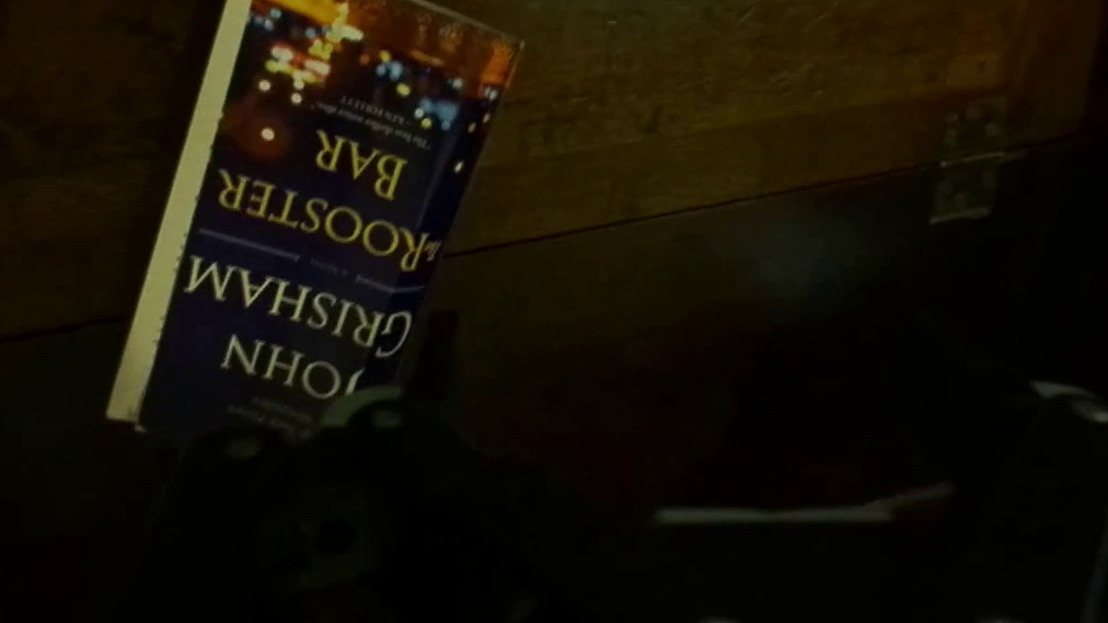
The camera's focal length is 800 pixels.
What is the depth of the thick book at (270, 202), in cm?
29.4
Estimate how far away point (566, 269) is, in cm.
37.6
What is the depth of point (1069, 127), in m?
0.434
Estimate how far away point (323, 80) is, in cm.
28.9
